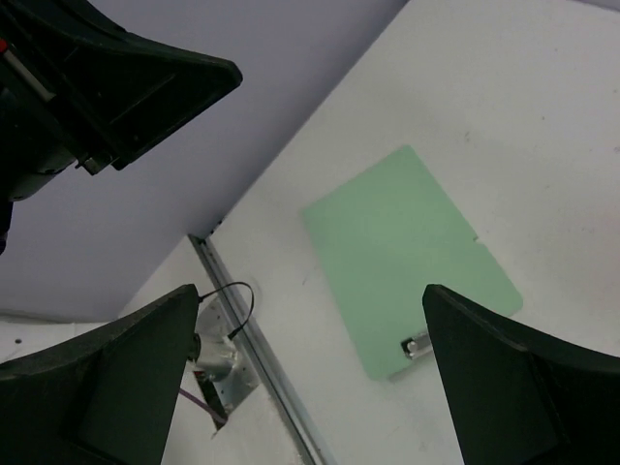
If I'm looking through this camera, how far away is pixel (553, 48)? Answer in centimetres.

Roughly 53.1 cm from the viewpoint.

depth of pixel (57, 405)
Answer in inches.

Looks like 2.7 in.

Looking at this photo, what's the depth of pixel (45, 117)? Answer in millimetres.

Its depth is about 211 mm.

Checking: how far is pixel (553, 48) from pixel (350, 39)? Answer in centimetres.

Close to 37.0 cm.

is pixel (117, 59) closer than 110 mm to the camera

No.

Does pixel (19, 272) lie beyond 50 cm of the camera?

Yes.

